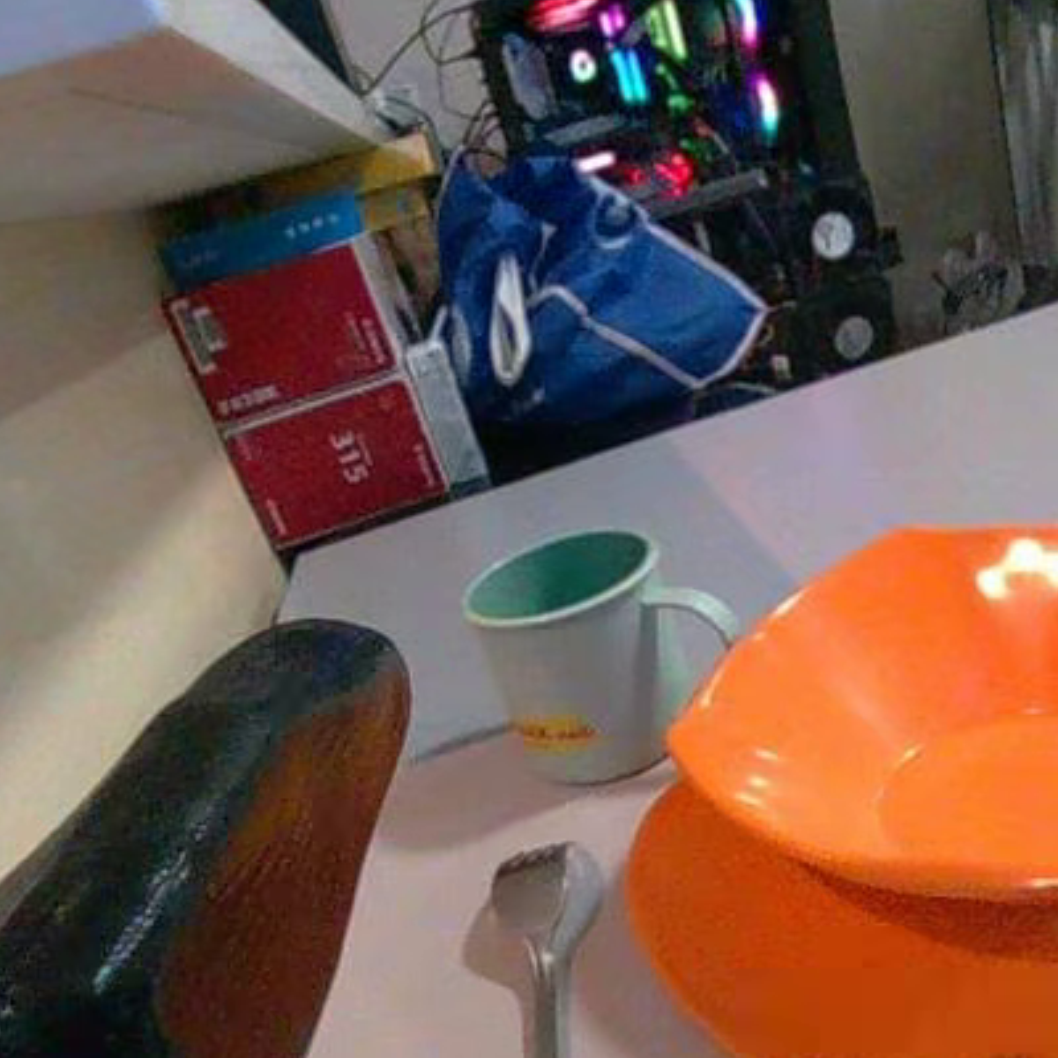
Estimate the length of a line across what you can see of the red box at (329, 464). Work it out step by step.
Physical size ≈ 14.5 cm
Endpoints: (248, 491), (427, 432)
Apparent size = √((427 - 248)² + (491 - 432)²) = 188 px
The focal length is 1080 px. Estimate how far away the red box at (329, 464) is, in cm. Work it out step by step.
Distance = focal length × physical size / apparent size = 1080 × 14.5 / 188 = 83.3 cm
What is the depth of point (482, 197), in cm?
89.0
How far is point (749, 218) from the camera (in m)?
1.12
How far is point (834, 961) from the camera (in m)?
0.30
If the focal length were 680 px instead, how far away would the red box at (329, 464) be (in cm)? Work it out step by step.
Distance = focal length × physical size / apparent size = 680 × 14.5 / 188 = 52.4 cm
